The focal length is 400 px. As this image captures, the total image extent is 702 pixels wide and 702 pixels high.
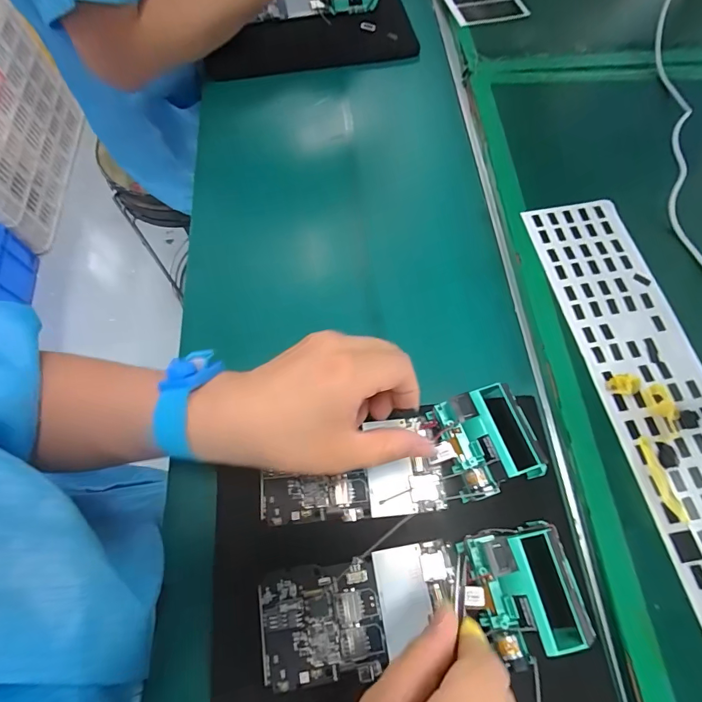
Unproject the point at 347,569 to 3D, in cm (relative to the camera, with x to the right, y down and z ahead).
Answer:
(-0.2, 14.6, 26.5)

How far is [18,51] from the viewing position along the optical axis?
3.830 ft

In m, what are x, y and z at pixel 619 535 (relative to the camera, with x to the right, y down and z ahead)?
(0.183, 0.126, 0.271)

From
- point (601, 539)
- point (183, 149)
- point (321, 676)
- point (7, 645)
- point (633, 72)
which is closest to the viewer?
point (7, 645)

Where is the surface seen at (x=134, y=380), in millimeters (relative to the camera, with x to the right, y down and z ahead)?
(-139, 19, 255)

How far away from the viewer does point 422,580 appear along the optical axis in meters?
0.26

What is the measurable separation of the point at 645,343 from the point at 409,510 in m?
0.23

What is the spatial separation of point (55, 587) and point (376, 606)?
179 mm

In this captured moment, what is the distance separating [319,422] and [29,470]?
0.507 ft

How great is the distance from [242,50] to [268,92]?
5.6cm

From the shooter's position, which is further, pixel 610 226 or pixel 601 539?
pixel 610 226

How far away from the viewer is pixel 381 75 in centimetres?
48.0

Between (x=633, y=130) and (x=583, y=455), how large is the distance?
41.8 centimetres

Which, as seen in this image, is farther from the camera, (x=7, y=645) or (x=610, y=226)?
(x=610, y=226)

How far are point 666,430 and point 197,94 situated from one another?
0.60m

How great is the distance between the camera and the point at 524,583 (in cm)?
23.4

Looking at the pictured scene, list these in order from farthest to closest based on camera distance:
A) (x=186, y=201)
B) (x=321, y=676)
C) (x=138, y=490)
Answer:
(x=186, y=201), (x=138, y=490), (x=321, y=676)

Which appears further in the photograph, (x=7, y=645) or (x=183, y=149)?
(x=183, y=149)

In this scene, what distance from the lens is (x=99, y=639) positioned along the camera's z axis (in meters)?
0.20

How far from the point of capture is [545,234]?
36.1cm

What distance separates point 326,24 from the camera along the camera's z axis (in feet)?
1.61

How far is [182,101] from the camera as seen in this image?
49.8 cm

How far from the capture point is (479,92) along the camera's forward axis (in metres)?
0.42
